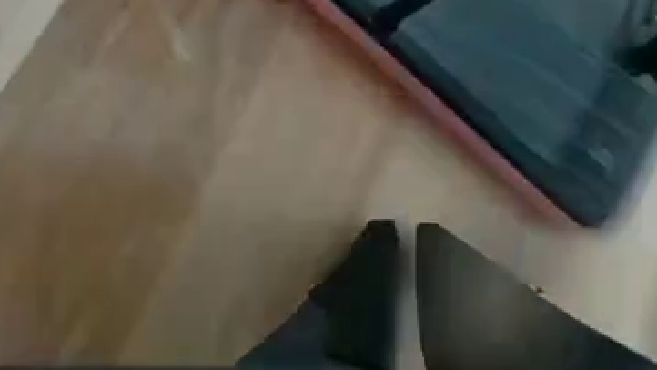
Is the spot at (499, 314) farther from the camera than the spot at (117, 292), or is it the other way around? Tell me briefly. Answer: The spot at (117, 292), I'd say.
how far is the spot at (90, 70) from the spot at (499, 314) in real life
Answer in centimetres. Tell me briefly. Answer: roughly 7.2 cm
Depth reading at the spot at (348, 19)? Answer in centimetres. Tell me briefly. Answer: Approximately 10.4 cm.
